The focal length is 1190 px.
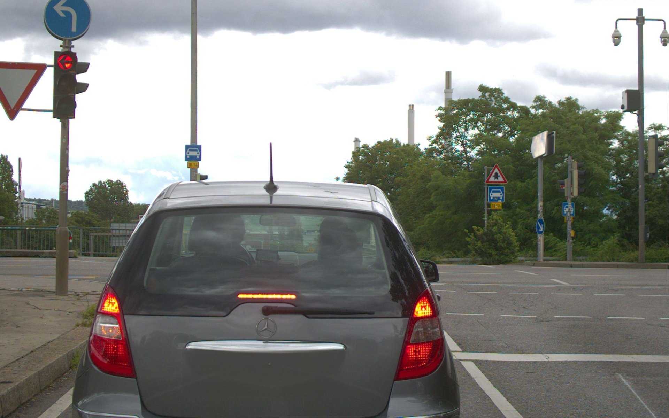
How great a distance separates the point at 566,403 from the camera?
8.93 m

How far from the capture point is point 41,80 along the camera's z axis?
15.1 meters

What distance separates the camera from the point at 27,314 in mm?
13012

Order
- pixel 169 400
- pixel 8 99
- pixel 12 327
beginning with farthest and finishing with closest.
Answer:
1. pixel 8 99
2. pixel 12 327
3. pixel 169 400

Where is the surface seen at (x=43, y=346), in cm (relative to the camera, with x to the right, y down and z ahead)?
(-249, 122, 1030)

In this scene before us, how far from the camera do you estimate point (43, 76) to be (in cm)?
1512

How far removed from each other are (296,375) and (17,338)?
6424mm

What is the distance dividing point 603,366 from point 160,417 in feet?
22.2

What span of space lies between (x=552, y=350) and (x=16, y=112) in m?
7.37

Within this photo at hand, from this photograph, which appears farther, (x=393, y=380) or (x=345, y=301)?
(x=345, y=301)

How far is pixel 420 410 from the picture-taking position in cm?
509

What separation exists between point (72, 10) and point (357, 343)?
36.9ft

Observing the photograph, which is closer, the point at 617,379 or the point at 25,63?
the point at 617,379

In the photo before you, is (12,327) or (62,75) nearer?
(12,327)

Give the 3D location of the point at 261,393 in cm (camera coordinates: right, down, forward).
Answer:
(-30, 79, 504)

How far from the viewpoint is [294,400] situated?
16.5 feet

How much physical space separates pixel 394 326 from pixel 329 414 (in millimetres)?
460

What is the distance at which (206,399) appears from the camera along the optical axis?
16.6ft

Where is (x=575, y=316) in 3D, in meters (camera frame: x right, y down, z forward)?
(3.23, 1.48, 15.84)

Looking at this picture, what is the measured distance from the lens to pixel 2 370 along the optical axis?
8838 millimetres

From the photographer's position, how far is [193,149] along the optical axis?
43.1 meters

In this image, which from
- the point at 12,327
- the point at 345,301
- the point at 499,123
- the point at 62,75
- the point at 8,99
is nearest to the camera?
the point at 345,301

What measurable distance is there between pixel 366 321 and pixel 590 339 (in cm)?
845
